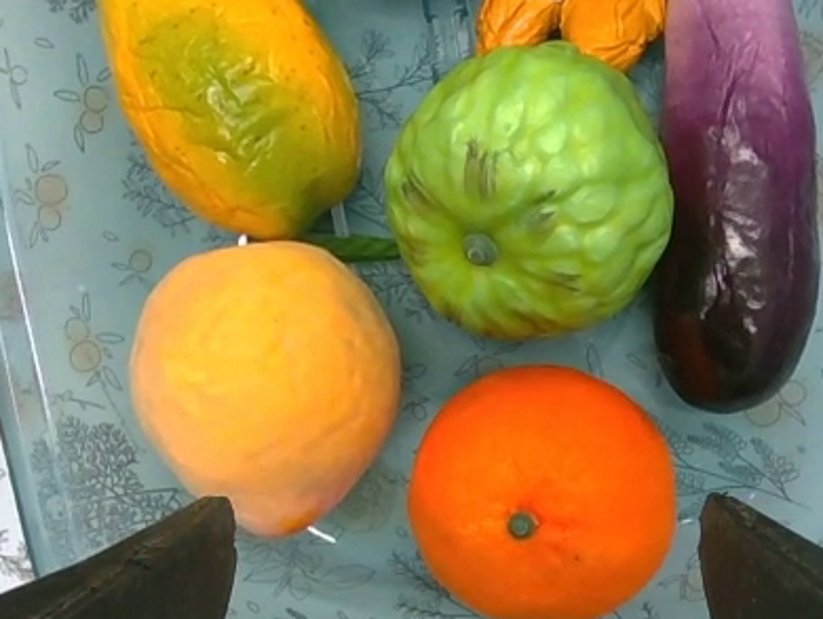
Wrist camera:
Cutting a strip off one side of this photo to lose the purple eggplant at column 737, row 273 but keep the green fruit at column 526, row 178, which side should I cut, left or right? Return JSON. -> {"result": "right"}
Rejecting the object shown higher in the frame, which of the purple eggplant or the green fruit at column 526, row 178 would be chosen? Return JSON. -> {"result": "the purple eggplant"}
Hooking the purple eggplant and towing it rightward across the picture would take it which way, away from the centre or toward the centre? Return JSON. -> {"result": "away from the centre"}
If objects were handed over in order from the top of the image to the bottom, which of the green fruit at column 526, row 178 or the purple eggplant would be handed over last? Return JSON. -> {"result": "the purple eggplant"}
